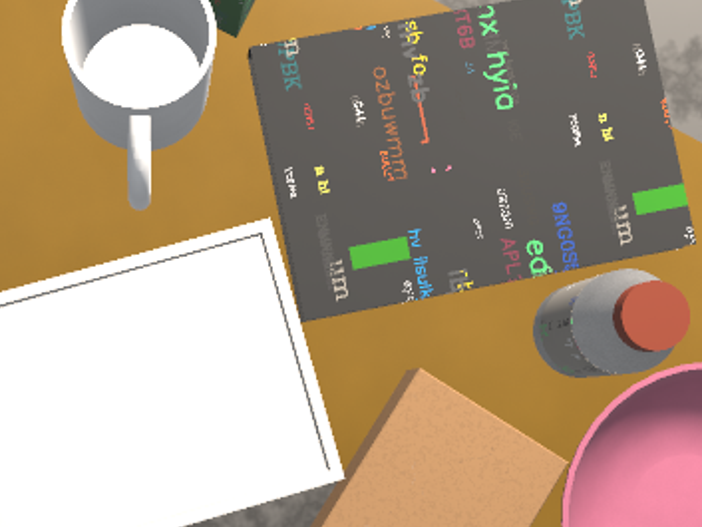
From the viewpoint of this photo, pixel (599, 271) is 78.8 cm away.
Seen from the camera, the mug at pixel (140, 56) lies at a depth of 76.5 cm.
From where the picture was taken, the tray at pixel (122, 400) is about 74.9 cm away.
